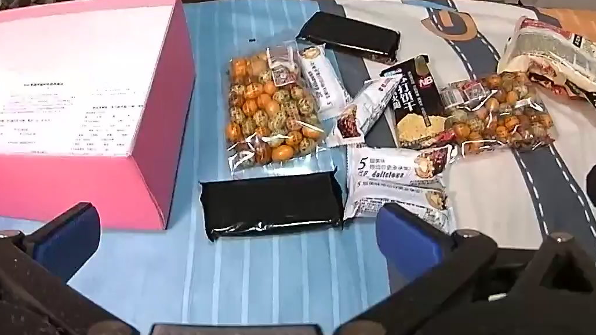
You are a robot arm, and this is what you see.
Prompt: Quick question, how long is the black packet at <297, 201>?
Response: 12.0 centimeters.

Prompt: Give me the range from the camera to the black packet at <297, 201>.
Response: 36.5 centimeters.

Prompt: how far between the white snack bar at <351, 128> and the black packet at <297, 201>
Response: 8.9 centimeters.

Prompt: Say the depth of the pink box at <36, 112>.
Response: 48.3 centimeters.

